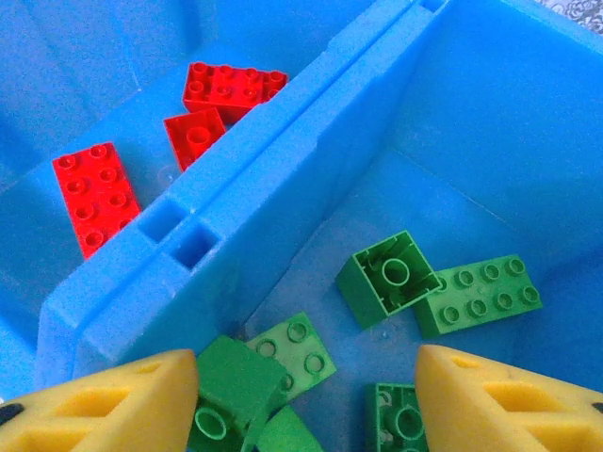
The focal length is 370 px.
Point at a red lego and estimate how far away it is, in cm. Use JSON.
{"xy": [101, 202], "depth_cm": 18.6}
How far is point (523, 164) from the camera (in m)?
0.20
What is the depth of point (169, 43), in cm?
23.9
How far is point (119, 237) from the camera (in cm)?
8.8
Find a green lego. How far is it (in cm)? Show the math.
Pixel: (488, 291)
Edges: (414, 310), (529, 279)
Size in the image = √((529 − 414)² + (310 − 279)²) = 119 px
Real size ≈ 6.7 cm
Distance from the camera = focal length × real size / size in the image = 370 × 6.7 / 119 = 20.8 cm
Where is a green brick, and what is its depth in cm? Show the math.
Pixel: (294, 343)
Edges: (274, 325), (311, 387)
Size in the image = √((311 − 274)² + (387 − 325)²) = 72 px
Real size ≈ 3.1 cm
Distance from the camera = focal length × real size / size in the image = 370 × 3.1 / 72 = 15.9 cm
